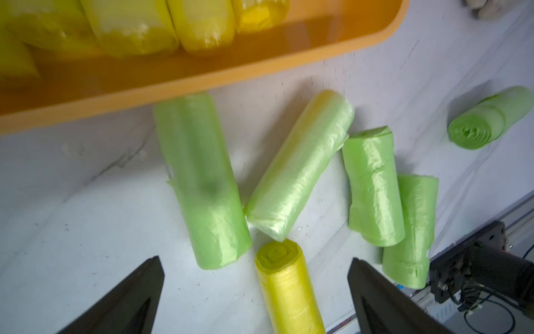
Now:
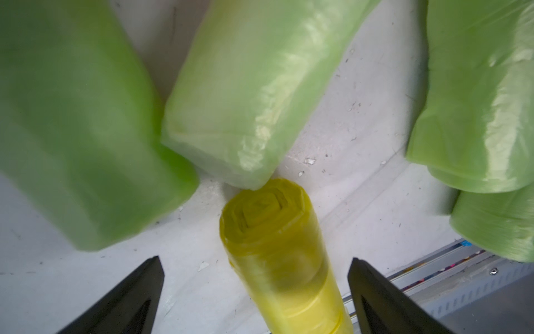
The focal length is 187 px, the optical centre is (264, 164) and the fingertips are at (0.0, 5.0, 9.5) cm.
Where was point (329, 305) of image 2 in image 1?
[314, 315]
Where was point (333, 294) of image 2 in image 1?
[316, 311]
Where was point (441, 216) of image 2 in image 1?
[377, 265]
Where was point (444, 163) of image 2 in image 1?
[364, 231]
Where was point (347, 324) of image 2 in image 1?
[323, 332]
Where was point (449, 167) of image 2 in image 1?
[367, 233]
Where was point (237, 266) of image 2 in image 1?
[266, 283]
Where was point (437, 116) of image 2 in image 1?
[357, 208]
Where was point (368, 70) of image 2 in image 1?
[323, 184]
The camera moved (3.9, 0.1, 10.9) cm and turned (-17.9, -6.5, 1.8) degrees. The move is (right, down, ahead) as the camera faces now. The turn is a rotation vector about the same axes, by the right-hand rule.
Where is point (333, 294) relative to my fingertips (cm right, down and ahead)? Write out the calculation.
Match in image 1: (316, 311)
Lens distortion: small, but non-square pixels can throw off triangulation
Estimated depth: about 10.6 cm
Right of the camera: about 3.9 cm
Down from the camera: about 6.9 cm
From the fingertips = (right, down, depth) - fingertips = (3.9, 6.9, 10.6) - (0.0, 5.0, 9.5) = (3.9, 1.9, 1.1) cm
Between the fingers? no
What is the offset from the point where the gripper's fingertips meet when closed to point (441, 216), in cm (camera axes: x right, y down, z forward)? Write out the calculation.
Match in image 1: (377, 265)
Lens distortion: small
With the camera's turn undone = (377, 265) rotated by (17.9, 6.5, -1.8) degrees = (396, 199)
Disparity in x = 396 - 441 = -45 px
Pixels from centre = 396 - 264 = 132 px
Depth = (focal length * move right - pixels from centre * move ahead) / disparity = (187 * 3.9 - 132 * 10.9) / (-45) = (729.3 - 1438.8) / (-45) = -709.5 / (-45) = 15.8 cm
Right of the camera: about 15.0 cm
Down from the camera: about 4.2 cm
From the fingertips = (right, down, depth) - fingertips = (15.0, 4.2, 15.8) - (0.0, 5.0, 9.5) = (15.0, -0.8, 6.3) cm
Between the fingers? no
